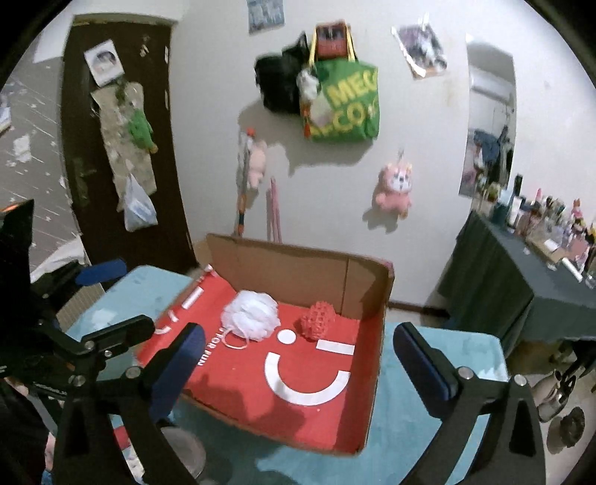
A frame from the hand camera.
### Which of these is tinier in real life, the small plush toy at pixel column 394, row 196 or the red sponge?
The red sponge.

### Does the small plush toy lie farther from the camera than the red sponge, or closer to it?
Farther.

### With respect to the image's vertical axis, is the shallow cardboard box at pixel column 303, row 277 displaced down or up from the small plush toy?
Down.

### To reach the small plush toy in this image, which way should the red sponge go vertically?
Up.

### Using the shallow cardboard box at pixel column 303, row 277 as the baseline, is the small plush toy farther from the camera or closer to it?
Farther.

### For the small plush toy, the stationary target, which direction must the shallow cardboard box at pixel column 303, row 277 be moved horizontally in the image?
Right.

